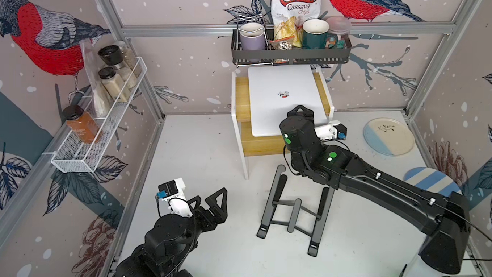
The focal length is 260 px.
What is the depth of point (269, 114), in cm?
75.1
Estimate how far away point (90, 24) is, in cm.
82.7
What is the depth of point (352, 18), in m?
0.967
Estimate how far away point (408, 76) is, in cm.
117.5
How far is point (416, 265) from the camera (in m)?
0.554
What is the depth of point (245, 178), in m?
0.998
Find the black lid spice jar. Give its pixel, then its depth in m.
(112, 55), 0.791 m
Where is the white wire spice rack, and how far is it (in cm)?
(88, 141), 66.5 cm
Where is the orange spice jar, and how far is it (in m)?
(79, 122), 0.664 m
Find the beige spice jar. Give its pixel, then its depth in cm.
(113, 83), 77.2 cm
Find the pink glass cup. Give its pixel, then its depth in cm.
(340, 26), 86.1 cm
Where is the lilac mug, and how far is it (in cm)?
(252, 34), 82.2 cm
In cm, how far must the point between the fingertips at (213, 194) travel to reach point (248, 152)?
23.6
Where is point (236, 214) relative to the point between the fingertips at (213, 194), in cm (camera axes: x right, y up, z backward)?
3.0, -12.1, -22.4
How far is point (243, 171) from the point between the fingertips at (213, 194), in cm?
27.2
